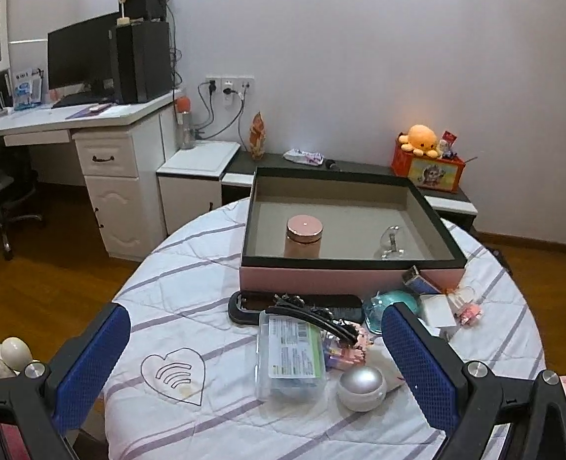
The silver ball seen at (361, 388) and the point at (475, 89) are 1631 mm apart.
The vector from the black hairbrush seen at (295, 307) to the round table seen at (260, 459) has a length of 150 mm.
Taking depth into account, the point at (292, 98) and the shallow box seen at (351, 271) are 1268 mm apart.
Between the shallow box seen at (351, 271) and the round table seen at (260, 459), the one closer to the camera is the round table.
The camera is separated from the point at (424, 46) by 1167 mm.
